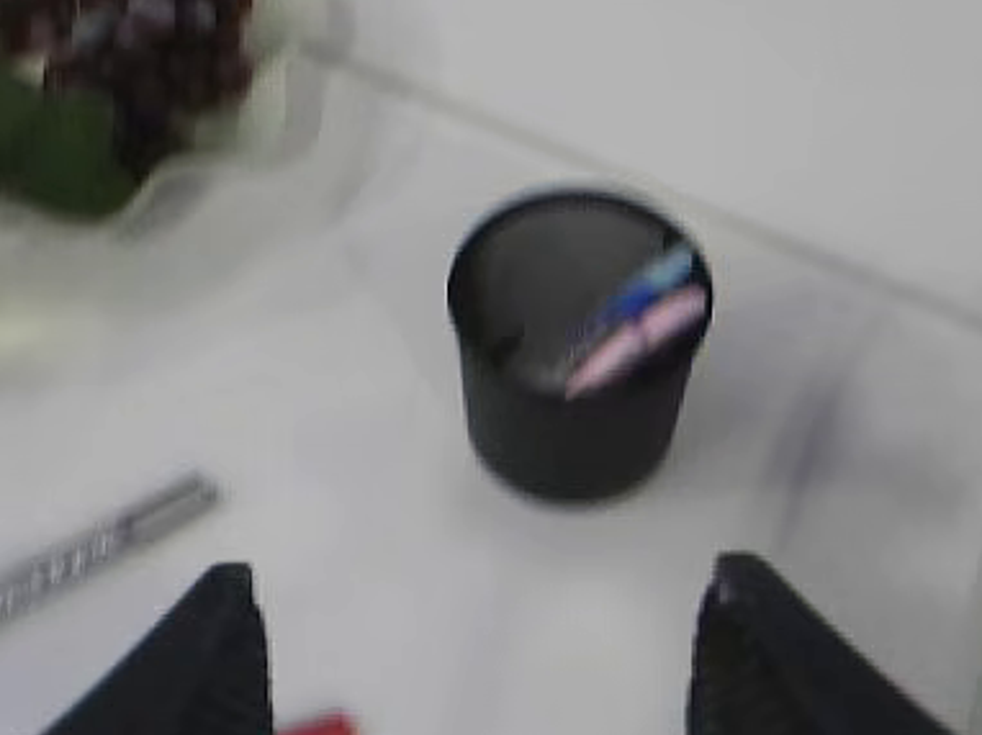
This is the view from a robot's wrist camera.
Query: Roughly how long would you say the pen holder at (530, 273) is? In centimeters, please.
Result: It measures roughly 11.0 cm.
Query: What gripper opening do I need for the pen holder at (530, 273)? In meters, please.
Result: Just about 0.072 m.
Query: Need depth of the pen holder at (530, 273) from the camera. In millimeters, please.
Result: Estimated at 443 mm.
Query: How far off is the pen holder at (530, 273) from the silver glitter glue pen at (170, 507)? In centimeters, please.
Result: Just about 15.6 cm.
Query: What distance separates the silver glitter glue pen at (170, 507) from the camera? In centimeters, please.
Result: I'd say 45.8 cm.
